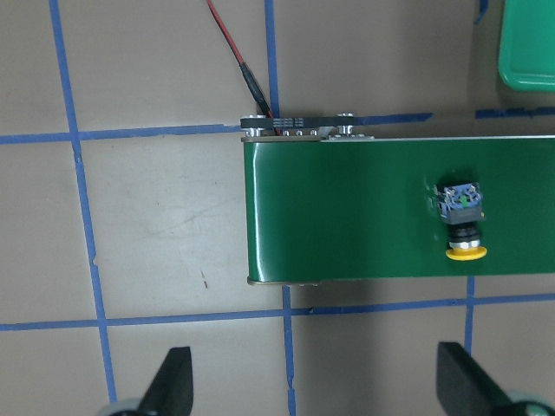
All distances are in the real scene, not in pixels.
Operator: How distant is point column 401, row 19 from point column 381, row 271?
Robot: It's about 28.7 cm.
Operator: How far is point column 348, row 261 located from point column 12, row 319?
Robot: Looks like 43.8 cm.
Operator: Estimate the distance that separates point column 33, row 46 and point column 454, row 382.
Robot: It comes to 52.6 cm.
